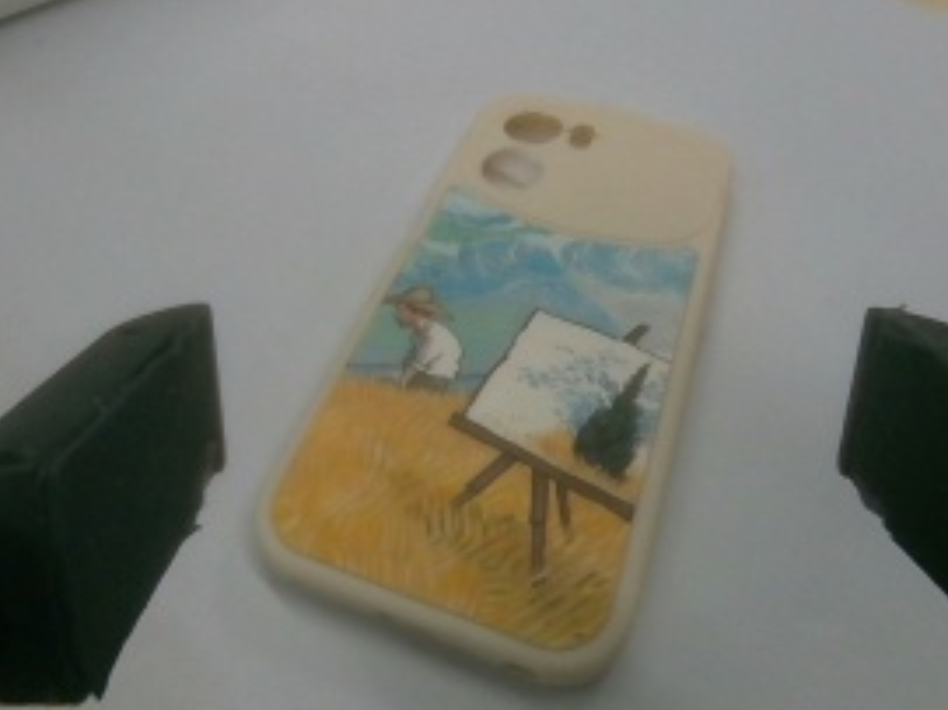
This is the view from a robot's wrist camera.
From this photo, how wide is the cream phone case in inches? Answer: 3.1
